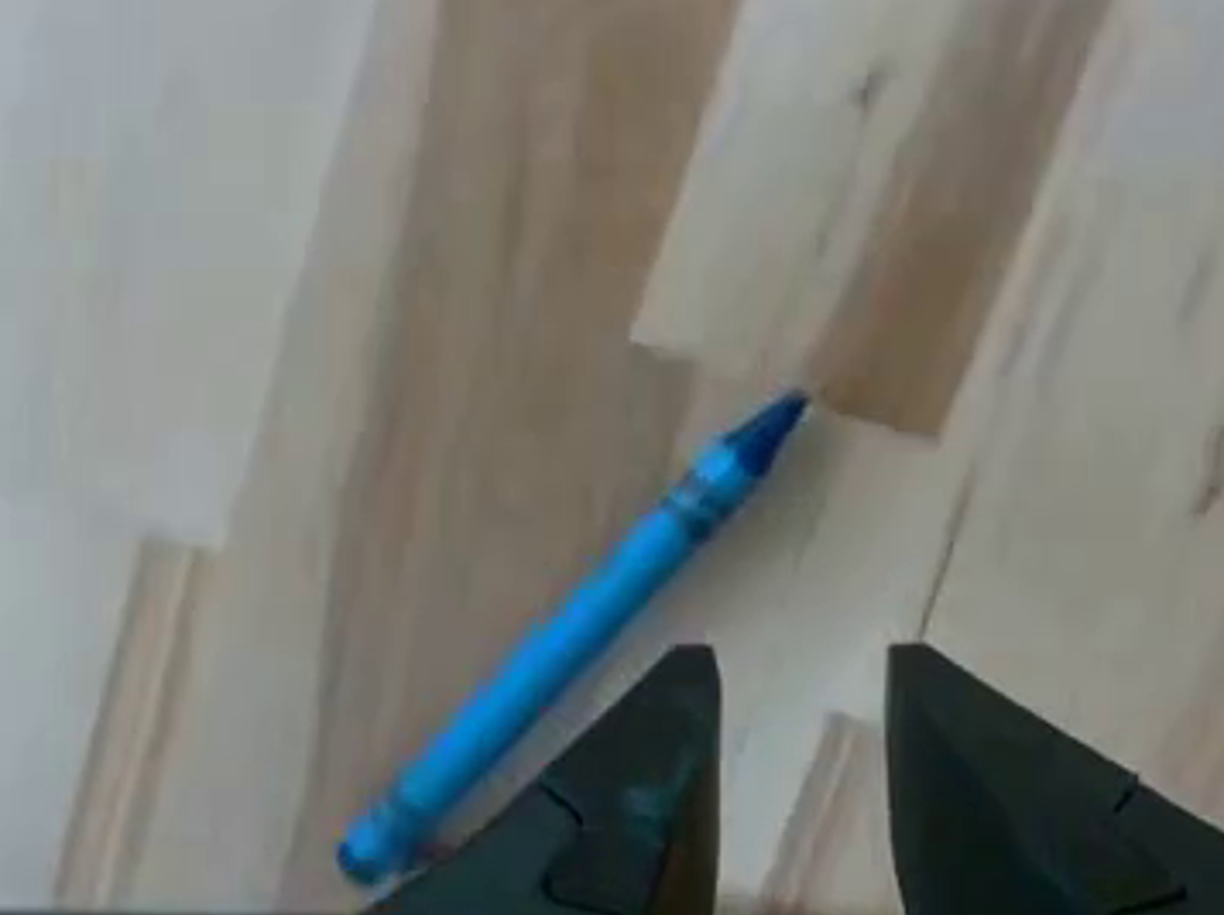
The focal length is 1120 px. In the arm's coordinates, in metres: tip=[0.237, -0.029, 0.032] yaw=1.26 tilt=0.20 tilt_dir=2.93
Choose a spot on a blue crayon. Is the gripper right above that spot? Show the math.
Blue crayon: at (677, 529)
Going straight down, the gripper lands at: (791, 600)
Error right in the picture: about -0.015 m
Error up in the picture: about 0.011 m
Picture right, in the arm's axes = (cos(yaw), sin(yaw)) = (cos(1.26), sin(1.26)) = (0.306, 0.952)
Picture up, in the arm's axes = (-sin(yaw), cos(yaw)) = (-0.952, 0.306)
Move = error right * picture right + error up * picture up = -0.015 * (0.306, 0.952) + 0.011 * (-0.952, 0.306) = (-0.015, -0.011) m
Goal = tip + move = (0.237, -0.029) + (-0.015, -0.011) = (0.222, -0.040) m
Length of the move = sqrt((-0.015)^2 + (-0.011)^2) = 0.019 m
Lined up (within 0.02 m)? 0.019 < 0.02, so yes
